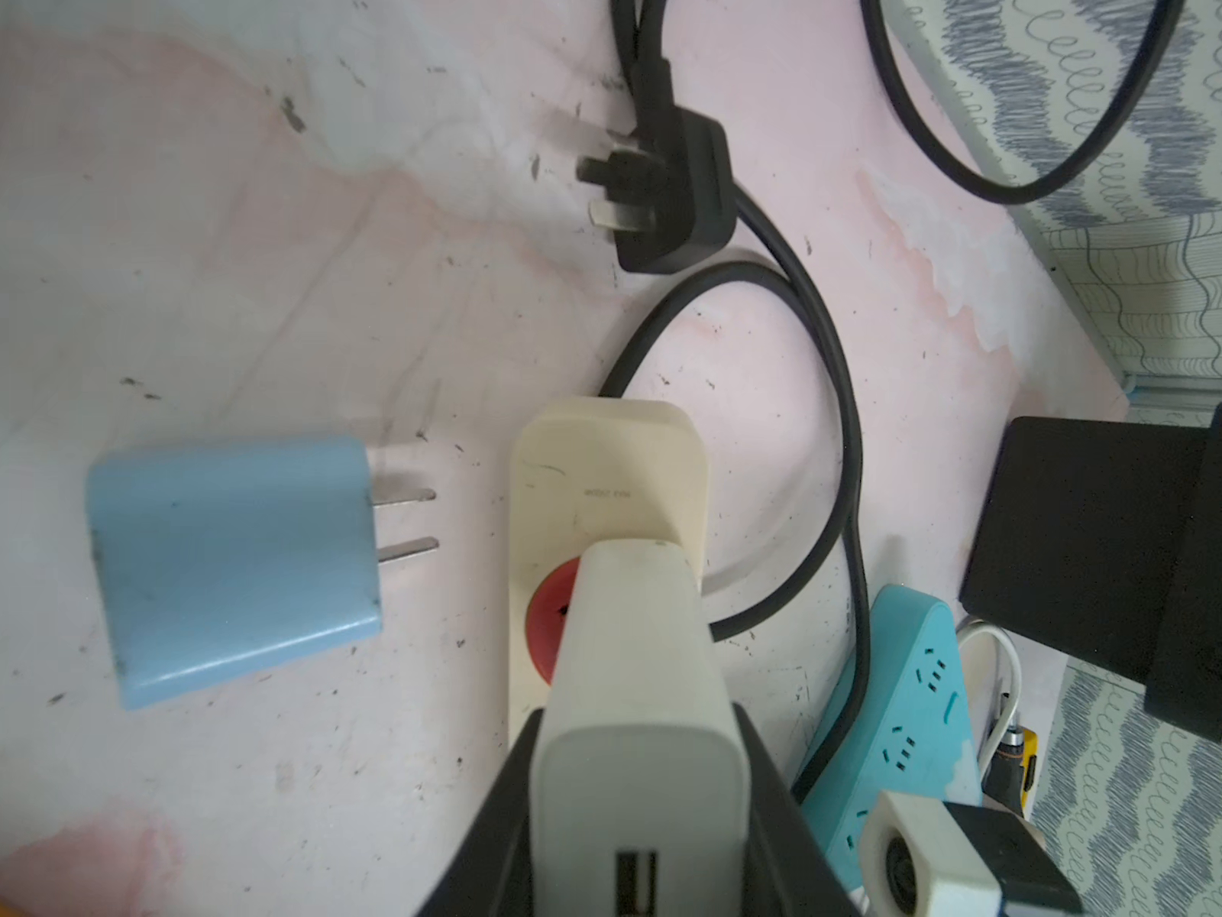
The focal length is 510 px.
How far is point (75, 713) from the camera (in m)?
0.101
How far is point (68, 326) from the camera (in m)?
0.093
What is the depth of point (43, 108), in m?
0.088
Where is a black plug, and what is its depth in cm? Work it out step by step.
Position in the image: (667, 212)
Edge pixels: (589, 213), (722, 127)
Span in pixels = √((722 - 589)² + (213 - 127)²) = 158 px
Real span ≈ 4.1 cm
Depth = focal length × real span / span in pixels = 510 × 4.1 / 158 = 13.2 cm
